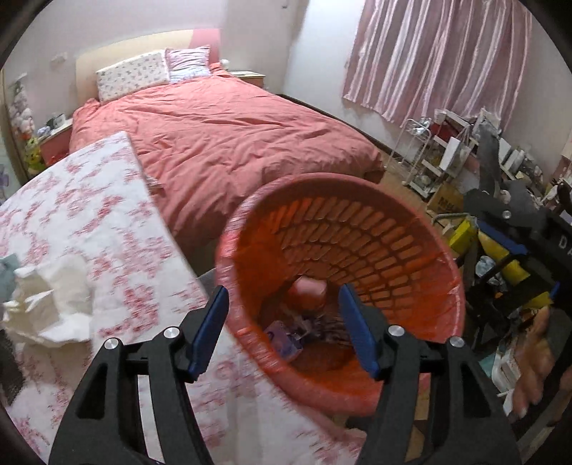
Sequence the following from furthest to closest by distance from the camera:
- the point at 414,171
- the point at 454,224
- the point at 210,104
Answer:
1. the point at 414,171
2. the point at 454,224
3. the point at 210,104

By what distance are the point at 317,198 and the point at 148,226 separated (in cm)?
21.3

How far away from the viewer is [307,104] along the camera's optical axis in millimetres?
2583

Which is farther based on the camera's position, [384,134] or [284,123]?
[384,134]

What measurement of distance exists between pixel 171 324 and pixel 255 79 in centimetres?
252.7

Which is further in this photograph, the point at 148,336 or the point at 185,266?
the point at 185,266

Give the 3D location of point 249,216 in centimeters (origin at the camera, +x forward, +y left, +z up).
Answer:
(21.8, 3.5, 1.7)

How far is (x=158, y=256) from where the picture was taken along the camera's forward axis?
0.518 feet

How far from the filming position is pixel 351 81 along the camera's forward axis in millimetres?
1933

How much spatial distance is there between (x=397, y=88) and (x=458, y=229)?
1.417 m

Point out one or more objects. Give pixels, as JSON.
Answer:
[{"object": "crumpled white tissue", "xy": [50, 308]}]

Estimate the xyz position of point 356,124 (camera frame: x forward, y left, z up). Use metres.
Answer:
(2.238, -0.836, 1.262)

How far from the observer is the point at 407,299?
0.277 m

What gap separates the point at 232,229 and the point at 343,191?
169 mm

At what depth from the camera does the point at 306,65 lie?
2.245 meters

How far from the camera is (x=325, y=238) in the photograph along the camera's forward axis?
35.5 centimetres

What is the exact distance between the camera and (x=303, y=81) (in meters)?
2.411

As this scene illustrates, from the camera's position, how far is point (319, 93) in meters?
2.371
